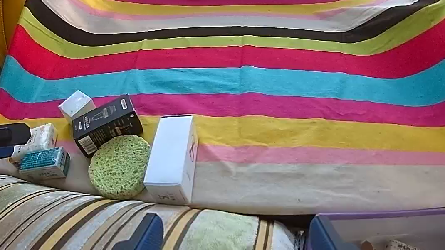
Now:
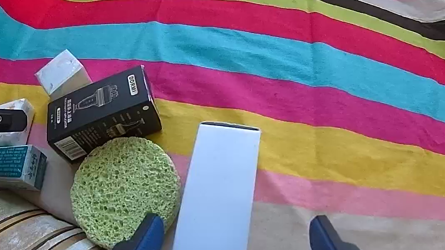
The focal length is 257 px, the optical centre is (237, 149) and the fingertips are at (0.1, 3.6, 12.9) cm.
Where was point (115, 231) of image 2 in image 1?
[116, 184]
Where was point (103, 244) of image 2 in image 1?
[109, 193]
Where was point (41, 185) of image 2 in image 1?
[67, 173]
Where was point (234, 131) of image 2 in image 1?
[179, 118]
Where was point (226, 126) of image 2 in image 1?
[174, 116]
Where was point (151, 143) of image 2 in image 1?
[136, 136]
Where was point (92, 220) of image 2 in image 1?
[102, 180]
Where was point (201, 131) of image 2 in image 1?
[161, 120]
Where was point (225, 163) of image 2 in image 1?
[173, 133]
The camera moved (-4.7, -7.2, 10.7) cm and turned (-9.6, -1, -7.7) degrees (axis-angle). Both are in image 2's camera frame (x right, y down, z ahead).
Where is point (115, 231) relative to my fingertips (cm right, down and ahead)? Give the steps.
Same point in image 1: (116, 184)
Lens distortion: large, but it mostly cancels out here
With the camera's turn undone = (116, 184) rotated by (9.6, 1, 7.7) degrees = (121, 125)
Parallax in y = 125 - 231 = -106 px
Pixels from centre = 125 - 149 = -24 px
Depth = (focal length * move down - pixels from centre * move ahead) / parallax = (257 * (-7.2) - (-24) * 10.7) / (-106) = (-1850.4 - (-256.8)) / (-106) = -1593.6 / (-106) = 15.0 cm
Right of the camera ~ -8.1 cm
Down from the camera ~ 5.4 cm
Offset = (right, down, depth) - fingertips = (-8.1, 5.4, 15.0) - (0.1, 3.6, 12.9) = (-8.2, 1.8, 2.1) cm
Between the fingers? no
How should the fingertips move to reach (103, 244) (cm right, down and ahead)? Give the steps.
Same point in image 1: (109, 193)
Lens distortion: too large to triangulate
Depth by eye ~ 13.5 cm
Right of the camera ~ -8.3 cm
Down from the camera ~ 5.9 cm
Offset = (right, down, depth) - fingertips = (-8.3, 5.9, 13.5) - (0.1, 3.6, 12.9) = (-8.4, 2.3, 0.6) cm
Between the fingers? no
